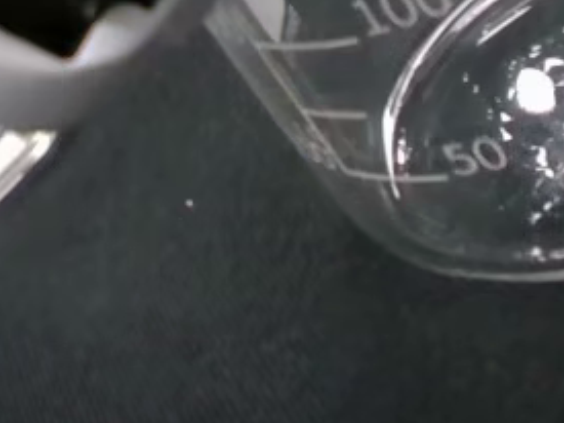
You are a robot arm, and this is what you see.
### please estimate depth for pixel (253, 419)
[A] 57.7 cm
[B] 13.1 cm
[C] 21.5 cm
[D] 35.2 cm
B

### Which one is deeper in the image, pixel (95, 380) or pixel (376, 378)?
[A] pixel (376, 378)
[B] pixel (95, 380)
B

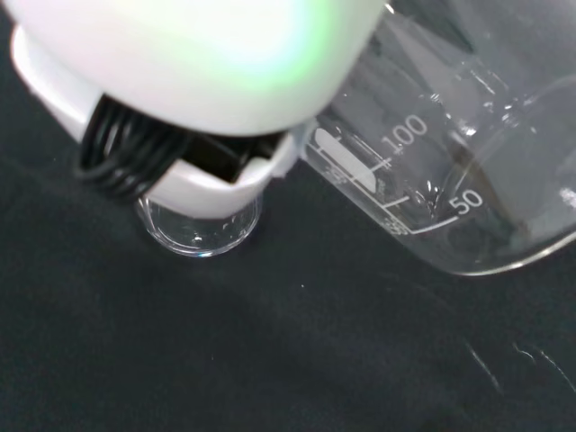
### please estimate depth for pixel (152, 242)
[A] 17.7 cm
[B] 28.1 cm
B

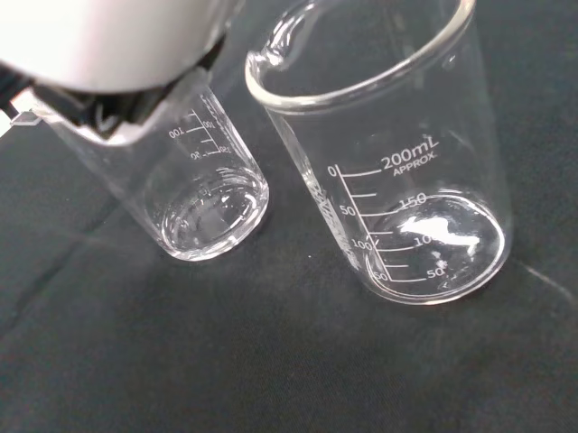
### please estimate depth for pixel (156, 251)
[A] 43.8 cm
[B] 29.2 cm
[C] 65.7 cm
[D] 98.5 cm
B

